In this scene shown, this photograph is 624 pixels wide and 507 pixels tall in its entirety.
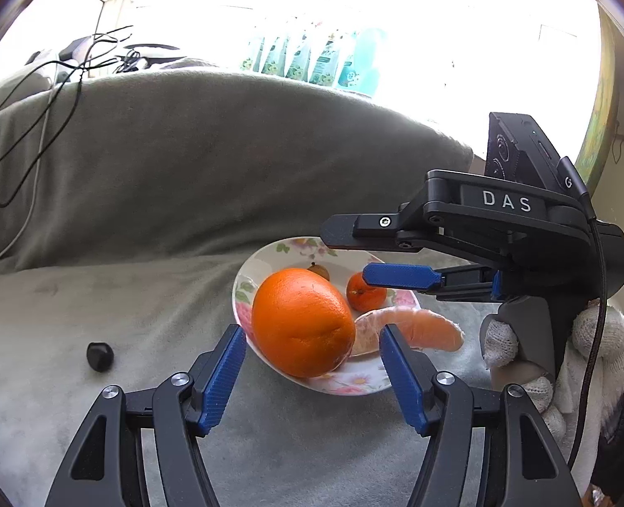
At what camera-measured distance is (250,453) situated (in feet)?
0.421

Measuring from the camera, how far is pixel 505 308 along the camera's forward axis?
0.111 meters

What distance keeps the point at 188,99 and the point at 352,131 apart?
18.5cm

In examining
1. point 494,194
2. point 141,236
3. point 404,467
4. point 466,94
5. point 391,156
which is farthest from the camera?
point 466,94

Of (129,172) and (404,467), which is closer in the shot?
(404,467)

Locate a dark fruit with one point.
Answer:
(99, 356)

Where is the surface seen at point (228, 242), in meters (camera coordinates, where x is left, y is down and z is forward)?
(0.102, -0.014, 0.300)

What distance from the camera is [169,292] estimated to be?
21.5 centimetres

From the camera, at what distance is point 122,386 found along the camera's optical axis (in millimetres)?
133

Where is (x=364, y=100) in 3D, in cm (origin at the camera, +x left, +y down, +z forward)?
(-6.3, -18.4, 26.3)

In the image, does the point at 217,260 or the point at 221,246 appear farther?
the point at 221,246

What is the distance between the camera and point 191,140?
21.4 cm

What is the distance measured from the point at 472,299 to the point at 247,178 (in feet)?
0.802

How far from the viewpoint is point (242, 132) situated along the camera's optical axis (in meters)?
0.232

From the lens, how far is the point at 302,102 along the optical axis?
23.4 centimetres

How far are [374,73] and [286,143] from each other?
43.8cm

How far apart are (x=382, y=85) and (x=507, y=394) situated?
675 millimetres

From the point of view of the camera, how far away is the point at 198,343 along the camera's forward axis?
0.186 m
